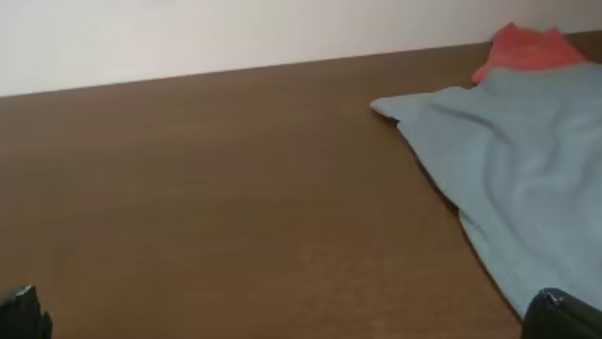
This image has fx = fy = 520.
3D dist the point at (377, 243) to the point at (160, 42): 37.5cm
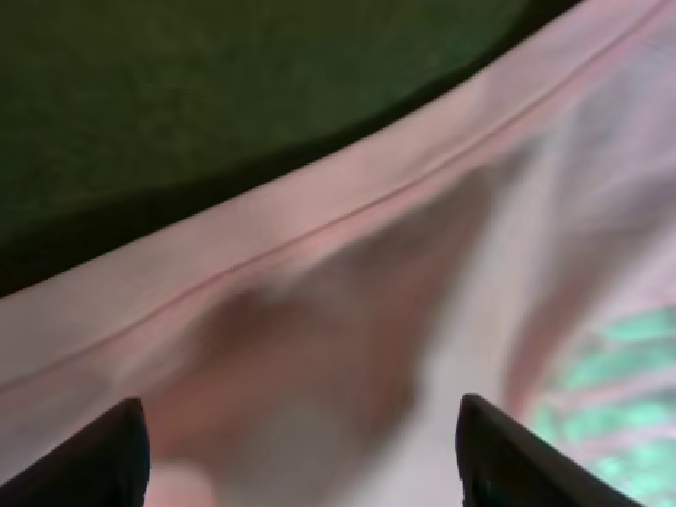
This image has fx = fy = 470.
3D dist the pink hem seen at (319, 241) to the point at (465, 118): 5.1cm
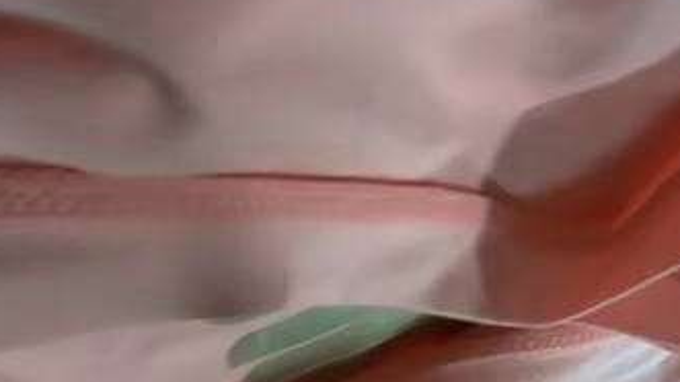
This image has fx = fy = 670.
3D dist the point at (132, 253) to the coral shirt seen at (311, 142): 3.1cm
